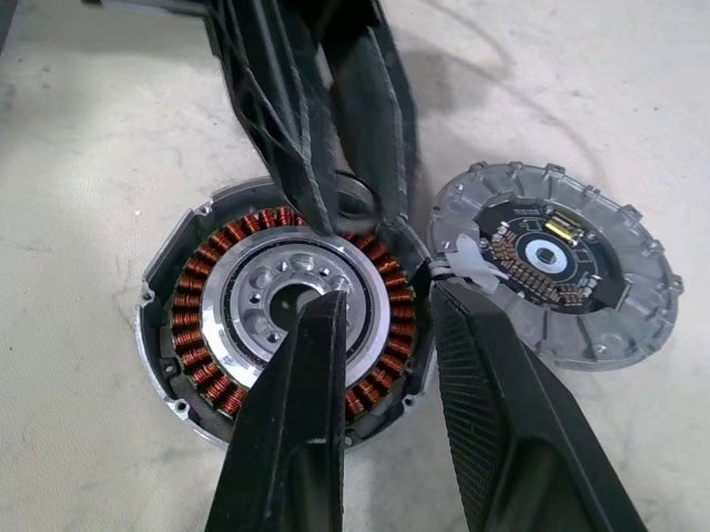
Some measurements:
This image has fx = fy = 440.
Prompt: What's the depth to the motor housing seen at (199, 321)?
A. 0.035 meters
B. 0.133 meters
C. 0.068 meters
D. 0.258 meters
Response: B

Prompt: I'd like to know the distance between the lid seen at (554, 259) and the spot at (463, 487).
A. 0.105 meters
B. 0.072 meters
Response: A

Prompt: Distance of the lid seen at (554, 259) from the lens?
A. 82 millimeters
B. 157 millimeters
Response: B

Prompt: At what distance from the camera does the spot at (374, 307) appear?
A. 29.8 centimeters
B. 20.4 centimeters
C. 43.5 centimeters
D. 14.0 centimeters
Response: D

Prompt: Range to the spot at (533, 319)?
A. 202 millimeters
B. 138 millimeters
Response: B

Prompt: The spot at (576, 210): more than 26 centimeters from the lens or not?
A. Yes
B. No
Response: B

